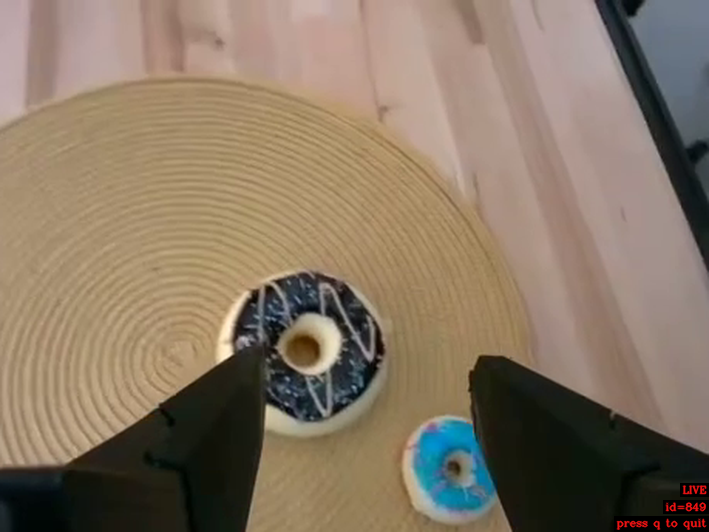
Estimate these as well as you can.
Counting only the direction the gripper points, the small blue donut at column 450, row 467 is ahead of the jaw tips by 101 millimeters.
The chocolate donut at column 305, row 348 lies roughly 141 millimeters from the fingertips.
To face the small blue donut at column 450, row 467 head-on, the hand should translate 49 millimeters to the right and 112 millimeters down.
